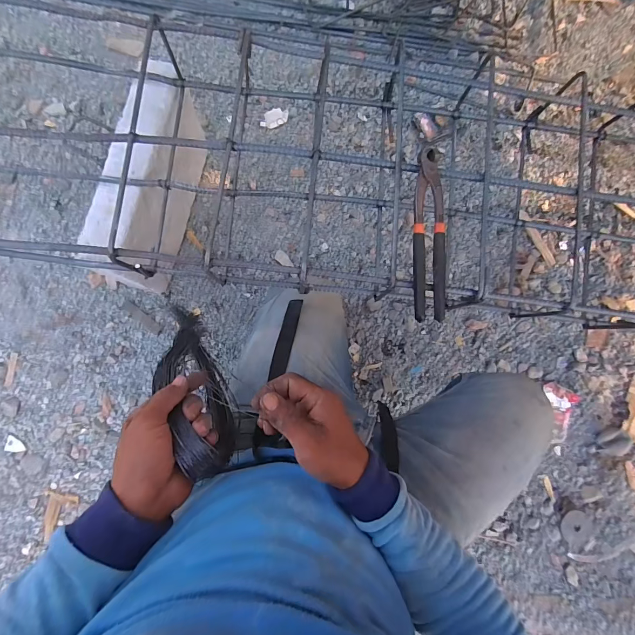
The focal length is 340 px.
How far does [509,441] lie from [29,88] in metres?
1.189

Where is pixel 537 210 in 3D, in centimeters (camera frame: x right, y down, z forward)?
(52.9, -25.6, 82.9)

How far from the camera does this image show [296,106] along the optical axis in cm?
82.0

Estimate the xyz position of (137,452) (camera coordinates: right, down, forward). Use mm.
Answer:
(-153, 115, 294)

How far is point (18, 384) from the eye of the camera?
0.703 metres

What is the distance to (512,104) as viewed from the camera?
2.816 ft

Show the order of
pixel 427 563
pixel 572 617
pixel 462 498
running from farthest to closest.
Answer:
pixel 572 617, pixel 462 498, pixel 427 563

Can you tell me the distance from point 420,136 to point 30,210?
0.893 metres

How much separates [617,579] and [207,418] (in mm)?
977

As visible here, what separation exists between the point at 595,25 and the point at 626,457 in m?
1.082

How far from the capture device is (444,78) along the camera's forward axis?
85.5 centimetres

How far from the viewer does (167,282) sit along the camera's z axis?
2.421 ft

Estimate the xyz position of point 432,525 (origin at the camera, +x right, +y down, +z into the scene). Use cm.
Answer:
(10.9, 19.7, 32.8)

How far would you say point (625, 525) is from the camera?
29.76 inches

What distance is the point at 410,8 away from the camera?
867 millimetres

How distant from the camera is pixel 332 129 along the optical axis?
0.821m

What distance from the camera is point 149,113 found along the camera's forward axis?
1.924ft

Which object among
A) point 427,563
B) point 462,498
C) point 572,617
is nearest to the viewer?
point 427,563

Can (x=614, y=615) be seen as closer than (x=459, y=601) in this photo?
No

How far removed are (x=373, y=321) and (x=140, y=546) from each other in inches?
23.05

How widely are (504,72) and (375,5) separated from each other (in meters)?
0.363

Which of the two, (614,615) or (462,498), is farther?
(614,615)

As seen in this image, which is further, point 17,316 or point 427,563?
point 17,316
